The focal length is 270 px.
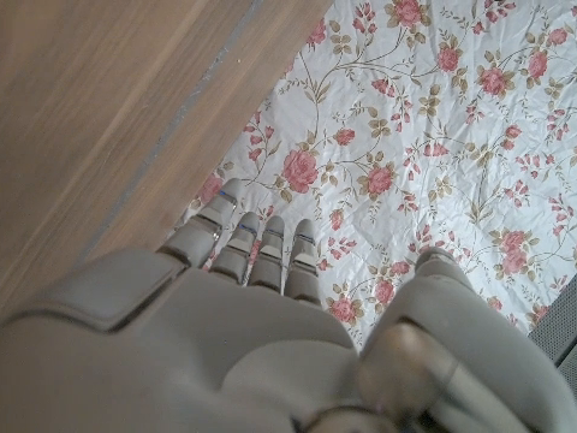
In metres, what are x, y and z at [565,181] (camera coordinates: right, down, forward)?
(0.649, -0.076, 0.624)

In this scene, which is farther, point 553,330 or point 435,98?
point 553,330

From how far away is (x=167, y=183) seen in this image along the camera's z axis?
0.39 metres

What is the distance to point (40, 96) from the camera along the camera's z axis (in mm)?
157

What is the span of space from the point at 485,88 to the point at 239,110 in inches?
21.40

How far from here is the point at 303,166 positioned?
1.903 feet

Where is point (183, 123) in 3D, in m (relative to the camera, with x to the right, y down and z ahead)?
(-0.125, -0.102, 0.322)

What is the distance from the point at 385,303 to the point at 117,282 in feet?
2.10

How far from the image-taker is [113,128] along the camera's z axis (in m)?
0.23

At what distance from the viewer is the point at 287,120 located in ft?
1.88

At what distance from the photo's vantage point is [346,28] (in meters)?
0.57

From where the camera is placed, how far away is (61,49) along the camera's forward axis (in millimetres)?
152

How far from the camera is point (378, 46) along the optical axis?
1.899ft

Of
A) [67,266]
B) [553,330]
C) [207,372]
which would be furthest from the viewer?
[553,330]

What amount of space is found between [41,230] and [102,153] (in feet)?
0.25

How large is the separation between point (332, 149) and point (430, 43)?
0.30 metres

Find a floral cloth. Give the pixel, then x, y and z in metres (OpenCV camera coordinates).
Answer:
[477,110], at (0.422, -0.218, 0.600)

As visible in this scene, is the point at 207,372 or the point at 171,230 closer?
the point at 207,372
